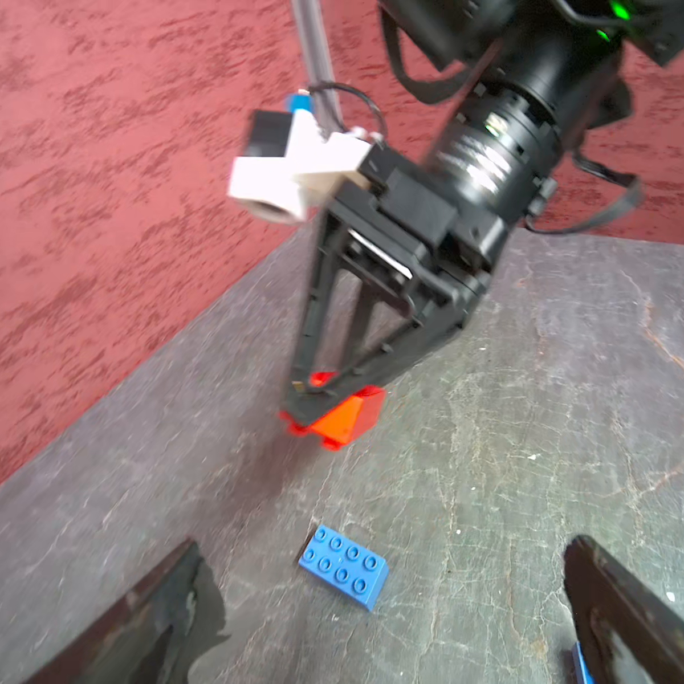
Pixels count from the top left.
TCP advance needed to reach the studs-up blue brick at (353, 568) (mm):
125
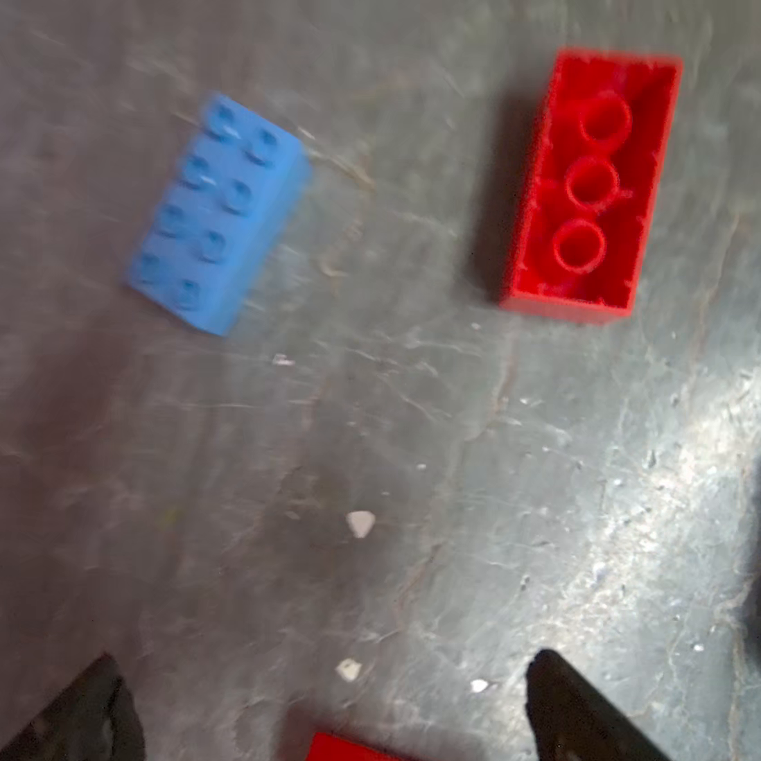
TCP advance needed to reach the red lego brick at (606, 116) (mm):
89
